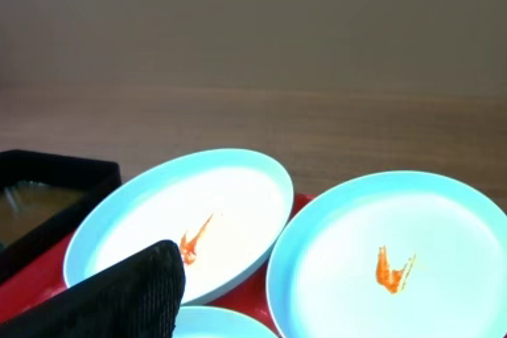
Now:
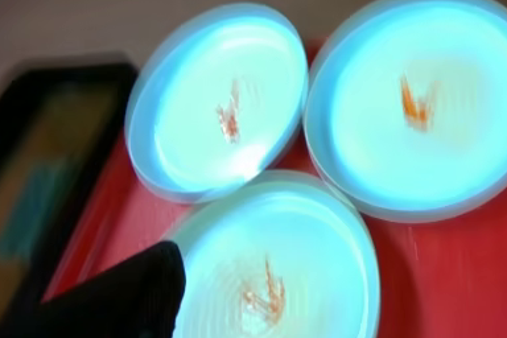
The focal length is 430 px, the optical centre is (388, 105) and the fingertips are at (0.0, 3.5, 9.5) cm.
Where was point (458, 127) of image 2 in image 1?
[431, 302]
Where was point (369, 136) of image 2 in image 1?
[332, 294]
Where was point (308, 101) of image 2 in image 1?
[280, 246]
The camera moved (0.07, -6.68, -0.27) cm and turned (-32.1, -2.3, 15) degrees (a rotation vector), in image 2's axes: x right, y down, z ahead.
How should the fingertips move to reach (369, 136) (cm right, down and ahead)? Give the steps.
Match in image 1: (332, 294)
Lens distortion: small
Without the rotation = (332, 294) rotated by (32.1, 2.3, -15) degrees = (370, 49)
Parallax in y = 49 - 136 = -87 px
Pixels from centre = 49 - 105 = -56 px
Depth = (focal length * move down - pixels from centre * move ahead) / parallax = (430 * (-6.68) - (-56) * (-0.27)) / (-87) = (-2872.4 - 15.12) / (-87) = -2887.52 / (-87) = 33.2 cm
Right of the camera = (x - centre x) * depth / focal length = (369 - 388) * 33.2 / 430 = -1.5 cm
Down from the camera = (y - centre y) * depth / focal length = (136 - 105) * 33.2 / 430 = 2.4 cm
Offset = (right, down, depth) - fingertips = (-1.5, 2.4, 33.2) - (0.0, 3.5, 9.5) = (-1.5, -1.1, 23.7) cm
Between the fingers? no
